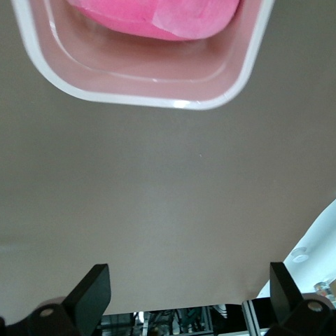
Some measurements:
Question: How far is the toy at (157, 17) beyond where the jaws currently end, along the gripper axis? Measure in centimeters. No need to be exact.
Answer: 18

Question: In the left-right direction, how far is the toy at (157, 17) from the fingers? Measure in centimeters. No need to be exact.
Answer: 5 left

